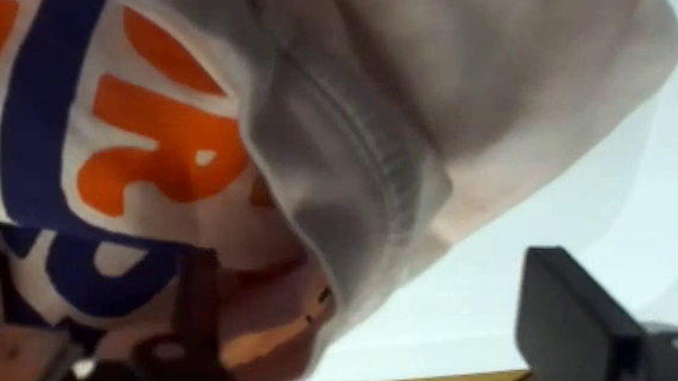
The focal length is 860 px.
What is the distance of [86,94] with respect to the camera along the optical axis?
15.8cm

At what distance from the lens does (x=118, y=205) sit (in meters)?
0.162

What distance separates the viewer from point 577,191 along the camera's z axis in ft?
0.811

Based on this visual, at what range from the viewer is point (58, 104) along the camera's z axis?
157 mm

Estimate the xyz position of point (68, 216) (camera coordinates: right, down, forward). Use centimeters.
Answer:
(-5.2, 0.5, 16.1)

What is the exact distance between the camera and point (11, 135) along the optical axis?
15.7cm

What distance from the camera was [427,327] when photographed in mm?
265

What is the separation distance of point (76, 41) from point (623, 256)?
0.571ft

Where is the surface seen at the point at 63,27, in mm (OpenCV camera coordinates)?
(-51, -30, 156)

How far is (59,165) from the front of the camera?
159mm

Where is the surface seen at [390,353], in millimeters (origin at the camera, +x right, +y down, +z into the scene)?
(15, 50, 268)

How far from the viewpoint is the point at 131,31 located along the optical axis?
156 mm

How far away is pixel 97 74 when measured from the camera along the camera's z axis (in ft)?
0.516
